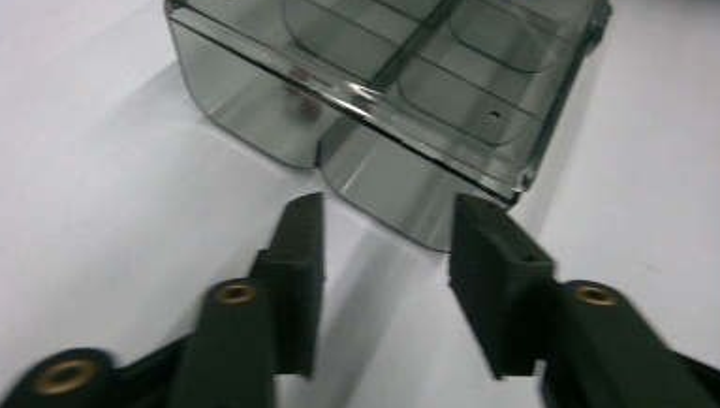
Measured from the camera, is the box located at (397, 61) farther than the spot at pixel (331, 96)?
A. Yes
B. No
A. Yes
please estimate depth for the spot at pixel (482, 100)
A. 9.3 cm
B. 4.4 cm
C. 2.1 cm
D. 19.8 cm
D. 19.8 cm
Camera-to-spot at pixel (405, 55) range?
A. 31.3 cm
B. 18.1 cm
B. 18.1 cm
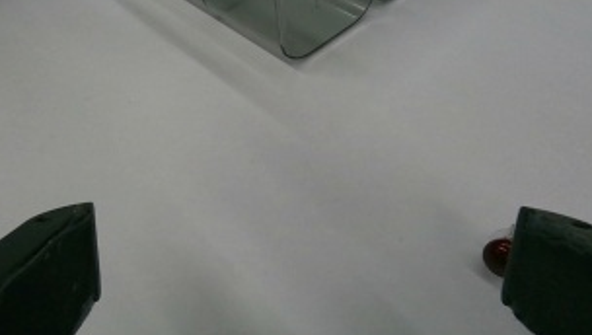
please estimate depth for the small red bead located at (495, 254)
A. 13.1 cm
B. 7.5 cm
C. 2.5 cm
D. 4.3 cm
A. 13.1 cm
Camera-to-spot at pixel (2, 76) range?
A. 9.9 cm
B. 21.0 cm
B. 21.0 cm
